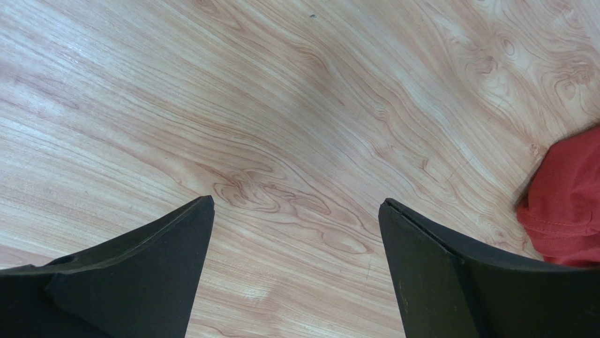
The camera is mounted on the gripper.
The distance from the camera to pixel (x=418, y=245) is 10.1 centimeters.
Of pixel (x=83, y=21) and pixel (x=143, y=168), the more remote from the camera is pixel (x=143, y=168).
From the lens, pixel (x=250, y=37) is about 15.7 centimeters away.
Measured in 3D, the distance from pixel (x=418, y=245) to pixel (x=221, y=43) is 13.2 centimeters.
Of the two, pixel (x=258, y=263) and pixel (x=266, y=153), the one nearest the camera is pixel (x=266, y=153).
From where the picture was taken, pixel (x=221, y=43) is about 15.5 centimeters away.
